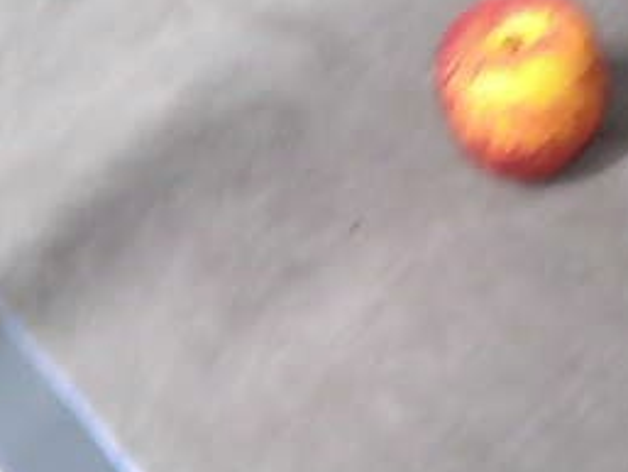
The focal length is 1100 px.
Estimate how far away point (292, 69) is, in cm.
59.8
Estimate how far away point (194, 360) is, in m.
0.51
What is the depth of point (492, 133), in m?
0.45
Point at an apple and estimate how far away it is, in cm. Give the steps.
Position in the image: (526, 81)
Opposite edges: (445, 112), (605, 58)
Apparent size = √((605 - 445)² + (112 - 58)²) = 169 px
Actual size ≈ 6.7 cm
Depth = focal length · actual size / apparent size = 1100 · 6.7 / 169 = 43.6 cm
